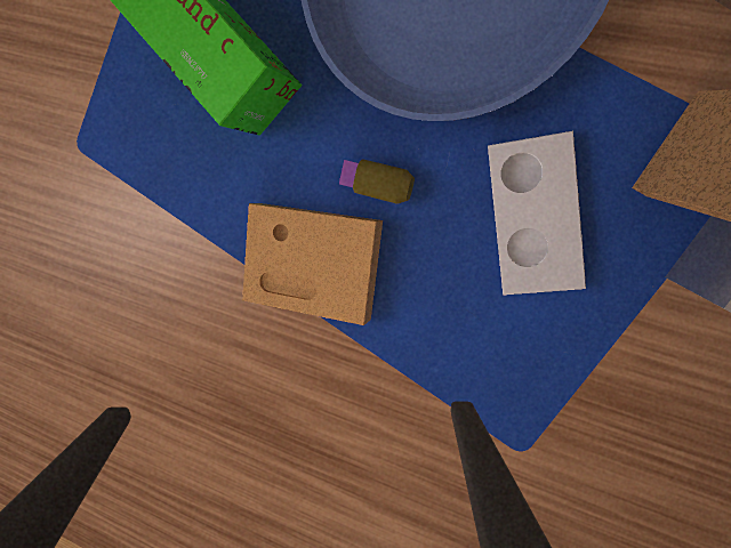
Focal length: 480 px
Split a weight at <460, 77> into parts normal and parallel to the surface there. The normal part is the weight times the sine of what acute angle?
90°.
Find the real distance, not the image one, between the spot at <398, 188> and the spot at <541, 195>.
9 centimeters.
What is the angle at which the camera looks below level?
71°.
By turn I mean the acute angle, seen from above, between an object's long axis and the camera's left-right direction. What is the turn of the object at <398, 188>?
14°.
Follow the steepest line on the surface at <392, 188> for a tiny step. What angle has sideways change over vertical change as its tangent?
87°.
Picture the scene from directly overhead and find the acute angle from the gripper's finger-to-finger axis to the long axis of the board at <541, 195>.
83°.
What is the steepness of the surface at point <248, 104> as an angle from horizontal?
90°.
